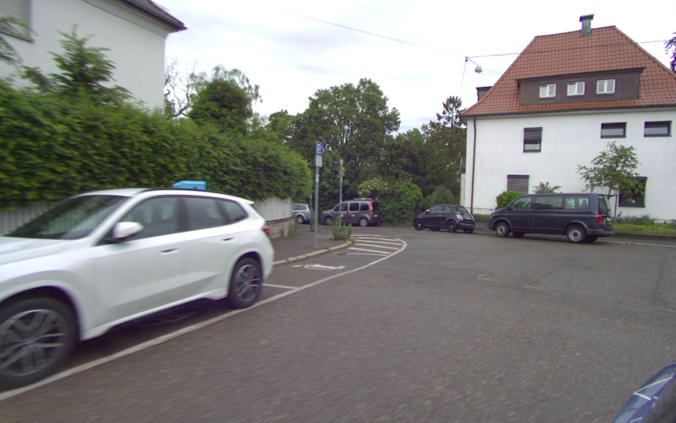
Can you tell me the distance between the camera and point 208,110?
12031mm

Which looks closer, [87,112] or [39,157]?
[39,157]

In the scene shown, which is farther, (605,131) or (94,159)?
(605,131)

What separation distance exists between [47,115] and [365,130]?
26463mm

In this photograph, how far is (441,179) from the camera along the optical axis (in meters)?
32.3

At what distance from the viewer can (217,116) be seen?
12.4 metres

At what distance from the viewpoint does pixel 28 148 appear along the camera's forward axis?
652cm

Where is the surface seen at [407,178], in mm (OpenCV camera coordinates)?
(5360, -2478, 30069)

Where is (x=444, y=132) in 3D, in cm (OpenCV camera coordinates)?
(1563, -1120, 5775)

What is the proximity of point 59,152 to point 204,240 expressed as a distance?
4.33 m

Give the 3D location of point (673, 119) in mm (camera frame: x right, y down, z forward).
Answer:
(17896, -4718, 21103)

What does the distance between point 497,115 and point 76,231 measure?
2496 centimetres

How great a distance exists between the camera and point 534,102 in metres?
23.5

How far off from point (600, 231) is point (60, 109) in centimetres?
1746

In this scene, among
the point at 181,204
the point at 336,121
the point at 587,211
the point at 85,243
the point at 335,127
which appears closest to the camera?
the point at 85,243

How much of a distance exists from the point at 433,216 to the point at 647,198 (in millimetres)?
11640

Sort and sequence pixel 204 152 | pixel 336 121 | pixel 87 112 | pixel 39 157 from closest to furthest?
pixel 39 157 → pixel 87 112 → pixel 204 152 → pixel 336 121

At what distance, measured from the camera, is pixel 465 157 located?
30.8 meters

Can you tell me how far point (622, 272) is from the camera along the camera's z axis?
8.41 meters

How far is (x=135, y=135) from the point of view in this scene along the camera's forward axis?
8.34 meters

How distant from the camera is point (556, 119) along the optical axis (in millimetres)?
23097

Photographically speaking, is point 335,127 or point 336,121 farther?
point 336,121

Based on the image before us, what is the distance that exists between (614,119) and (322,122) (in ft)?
63.5
